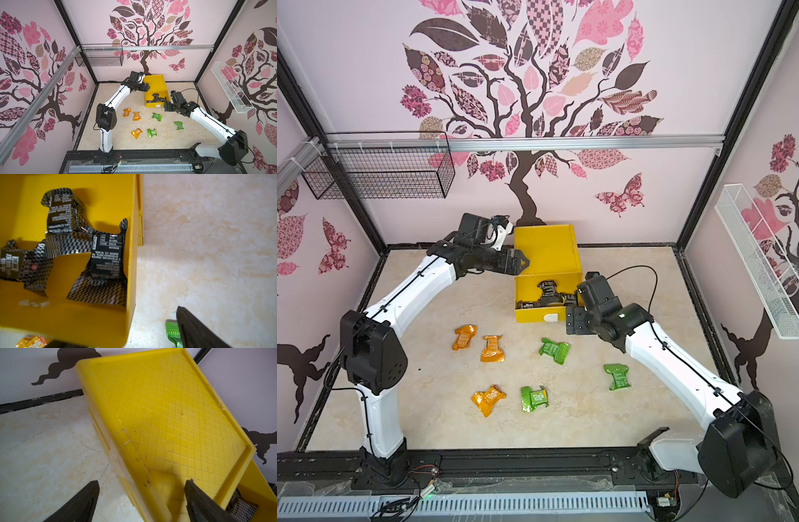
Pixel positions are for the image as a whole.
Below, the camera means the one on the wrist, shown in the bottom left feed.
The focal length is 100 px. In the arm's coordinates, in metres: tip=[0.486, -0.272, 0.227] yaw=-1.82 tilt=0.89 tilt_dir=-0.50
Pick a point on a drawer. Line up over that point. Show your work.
Drawer: pixel (172, 415)
Where the gripper would land: (139, 486)
Error right in the picture: about 0.038 m
Error up in the picture: about 0.074 m
Picture right, in the arm's axes = (cos(yaw), sin(yaw)) = (cos(-1.82), sin(-1.82)) = (-0.247, -0.969)
Picture up, in the arm's axes = (-sin(yaw), cos(yaw)) = (0.969, -0.247)
Move = error right * picture right + error up * picture up = 0.038 * (-0.247, -0.969) + 0.074 * (0.969, -0.247) = (0.062, -0.055) m
New position = tip + move = (0.486, -0.272) + (0.062, -0.055) = (0.548, -0.327) m
Length of the move = sqrt(0.062^2 + (-0.055)^2) = 0.083 m
Already lined up (within 0.02 m)? 0.083 >= 0.02, so no
